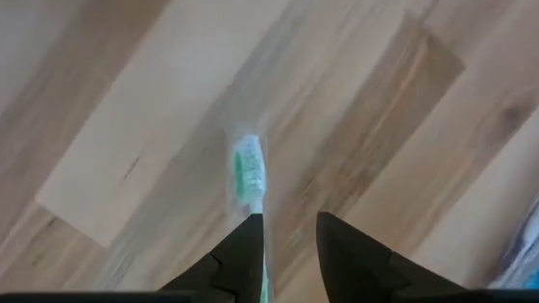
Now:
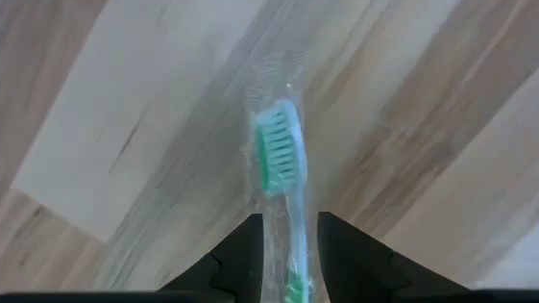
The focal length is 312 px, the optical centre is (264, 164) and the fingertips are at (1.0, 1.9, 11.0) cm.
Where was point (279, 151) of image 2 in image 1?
[251, 171]
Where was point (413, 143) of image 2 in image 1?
[340, 174]
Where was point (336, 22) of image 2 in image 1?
[292, 82]
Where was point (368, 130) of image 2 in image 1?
[310, 163]
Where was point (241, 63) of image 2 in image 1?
[223, 109]
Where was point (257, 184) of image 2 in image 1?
[234, 197]
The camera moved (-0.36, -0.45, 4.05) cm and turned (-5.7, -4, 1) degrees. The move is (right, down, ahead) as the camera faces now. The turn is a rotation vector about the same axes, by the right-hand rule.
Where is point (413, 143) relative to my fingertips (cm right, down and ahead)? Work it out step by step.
Same point in image 1: (340, 174)
Lens distortion: small
Without the rotation = (340, 174) rotated by (5.7, 4, -1) degrees = (364, 141)
Parallax in x = 364 - 413 = -49 px
Pixels from centre = 364 - 264 = 100 px
Depth = (focal length * move right - pixels from centre * move ahead) / parallax = (312 * (-0.36) - 100 * 4.05) / (-49) = (-112.32 - 405) / (-49) = -517.32 / (-49) = 10.6 cm
Right of the camera = (x - centre x) * depth / focal length = (413 - 264) * 10.6 / 312 = 5.1 cm
Down from the camera = (y - centre y) * depth / focal length = (143 - 164) * 10.6 / 312 = -0.7 cm
From the fingertips = (right, down, depth) - fingertips = (5.1, -0.7, 10.6) - (1.0, 1.9, 11.0) = (4.1, -2.6, -0.4) cm
Between the fingers? no
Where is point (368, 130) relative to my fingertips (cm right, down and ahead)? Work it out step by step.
Same point in image 1: (310, 163)
Lens distortion: small
Without the rotation = (310, 163) rotated by (5.7, 4, -1) degrees = (333, 131)
Parallax in x = 333 - 368 = -35 px
Pixels from centre = 333 - 264 = 69 px
Depth = (focal length * move right - pixels from centre * move ahead) / parallax = (312 * (-0.36) - 69 * 4.05) / (-35) = (-112.32 - 279.45) / (-35) = -391.77 / (-35) = 11.2 cm
Right of the camera = (x - centre x) * depth / focal length = (368 - 264) * 11.2 / 312 = 3.7 cm
Down from the camera = (y - centre y) * depth / focal length = (130 - 164) * 11.2 / 312 = -1.2 cm
From the fingertips = (right, down, depth) - fingertips = (3.7, -1.2, 11.2) - (1.0, 1.9, 11.0) = (2.7, -3.1, 0.2) cm
Between the fingers? no
